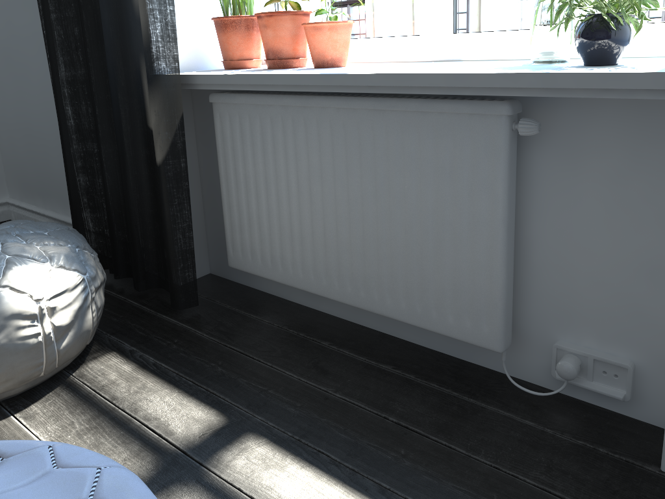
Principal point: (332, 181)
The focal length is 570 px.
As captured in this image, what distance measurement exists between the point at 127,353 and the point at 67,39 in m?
1.11

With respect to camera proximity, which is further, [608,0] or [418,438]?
[418,438]

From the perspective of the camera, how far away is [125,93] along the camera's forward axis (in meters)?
1.84

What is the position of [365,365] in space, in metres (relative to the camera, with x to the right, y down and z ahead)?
(0.09, 0.49, 1.53)

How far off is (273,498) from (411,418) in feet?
1.21

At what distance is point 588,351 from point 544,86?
62 cm

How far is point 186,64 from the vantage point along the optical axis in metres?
2.02

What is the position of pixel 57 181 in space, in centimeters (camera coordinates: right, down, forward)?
(-127, 0, 265)

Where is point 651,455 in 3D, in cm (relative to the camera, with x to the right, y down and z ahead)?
(65, 56, 116)

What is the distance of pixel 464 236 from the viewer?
1.35 meters

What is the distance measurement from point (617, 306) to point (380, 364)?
2.00 ft

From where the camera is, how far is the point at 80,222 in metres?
2.18

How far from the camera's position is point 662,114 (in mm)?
1109

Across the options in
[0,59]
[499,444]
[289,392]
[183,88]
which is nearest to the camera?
[499,444]

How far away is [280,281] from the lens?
181 cm

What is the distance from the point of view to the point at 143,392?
1.46 m

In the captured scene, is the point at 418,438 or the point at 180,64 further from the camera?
the point at 180,64

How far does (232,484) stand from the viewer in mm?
1141

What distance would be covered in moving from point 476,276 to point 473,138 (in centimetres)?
33

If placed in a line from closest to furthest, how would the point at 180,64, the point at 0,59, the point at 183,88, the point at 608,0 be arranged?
the point at 608,0
the point at 183,88
the point at 180,64
the point at 0,59

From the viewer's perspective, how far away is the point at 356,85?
1.38 m

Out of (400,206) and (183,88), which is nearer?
(400,206)

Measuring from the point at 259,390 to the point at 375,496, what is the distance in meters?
0.45
